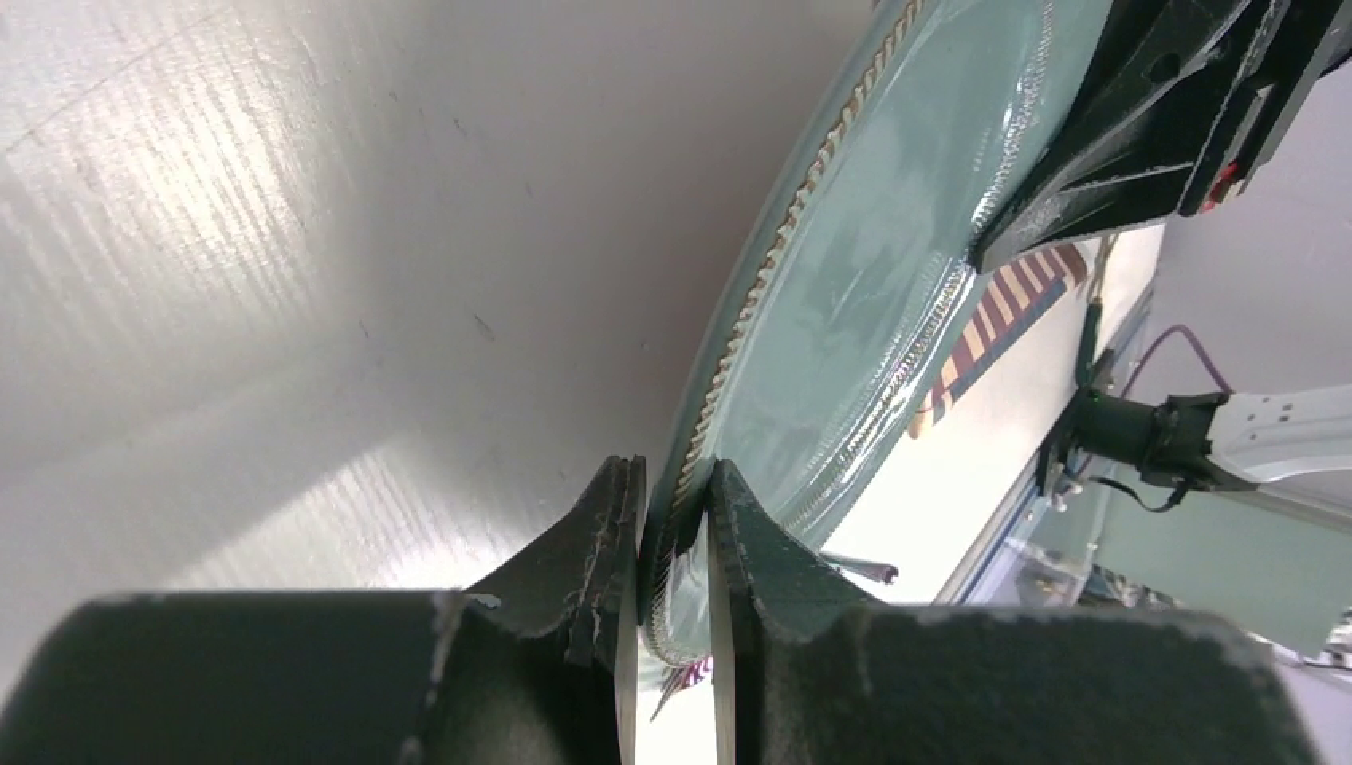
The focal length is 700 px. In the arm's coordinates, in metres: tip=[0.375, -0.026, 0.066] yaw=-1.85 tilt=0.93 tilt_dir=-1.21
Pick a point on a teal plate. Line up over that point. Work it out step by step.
Teal plate: at (852, 294)
Where the gripper would land: (533, 425)
Error right in the picture ≈ 0.094 m
Error up in the picture ≈ 0.026 m
Picture right, in the arm's axes = (cos(yaw), sin(yaw)) = (cos(-1.85), sin(-1.85)) = (-0.276, -0.961)
Picture up, in the arm's axes = (-sin(yaw), cos(yaw)) = (0.961, -0.276)
Move = error right * picture right + error up * picture up = 0.094 * (-0.276, -0.961) + 0.026 * (0.961, -0.276) = (-0.001, -0.098) m
Goal = tip + move = (0.375, -0.026) + (-0.001, -0.098) = (0.374, -0.124) m
Length of the move = sqrt((-0.001)^2 + (-0.098)^2) = 0.098 m
Lined up before moving (within 0.02 m)? 0.098 >= 0.02, so no
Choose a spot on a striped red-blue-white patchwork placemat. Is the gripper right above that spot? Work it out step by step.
Striped red-blue-white patchwork placemat: at (1035, 279)
Where the gripper would land: (533, 425)
Error right in the picture ≈ 0.377 m
Error up in the picture ≈ -0.014 m (as if seen from straight overhead; perspective puts the point's pixel above the landing spot)
Picture right, in the arm's axes = (cos(yaw), sin(yaw)) = (cos(-1.85), sin(-1.85)) = (-0.276, -0.961)
Picture up, in the arm's axes = (-sin(yaw), cos(yaw)) = (0.961, -0.276)
Move = error right * picture right + error up * picture up = 0.377 * (-0.276, -0.961) + (-0.014) * (0.961, -0.276) = (-0.118, -0.358) m
Goal = tip + move = (0.375, -0.026) + (-0.118, -0.358) = (0.257, -0.384) m
Length of the move = sqrt((-0.118)^2 + (-0.358)^2) = 0.377 m
Lined up (within 0.02 m)? 0.377 >= 0.02, so no
